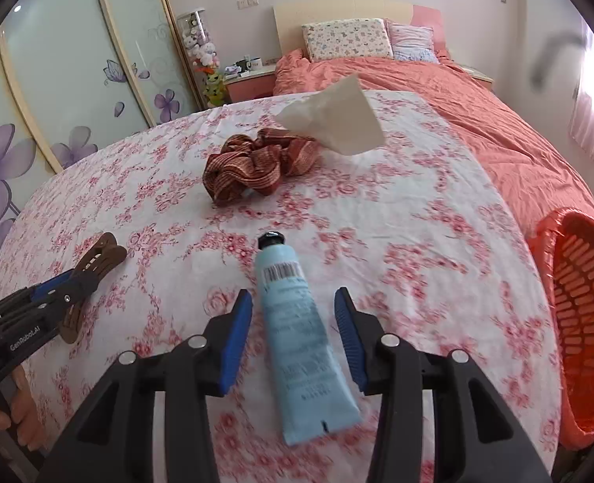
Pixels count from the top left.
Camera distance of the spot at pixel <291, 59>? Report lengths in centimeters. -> 139.3 centimeters
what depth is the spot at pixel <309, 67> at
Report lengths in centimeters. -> 129.3 centimeters
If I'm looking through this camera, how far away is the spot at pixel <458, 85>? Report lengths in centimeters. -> 102.8 centimeters
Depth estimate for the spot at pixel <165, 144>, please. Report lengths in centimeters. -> 31.0 centimeters
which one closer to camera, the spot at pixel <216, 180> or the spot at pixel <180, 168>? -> The spot at pixel <216, 180>
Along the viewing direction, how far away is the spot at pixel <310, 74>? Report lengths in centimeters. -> 120.2 centimeters
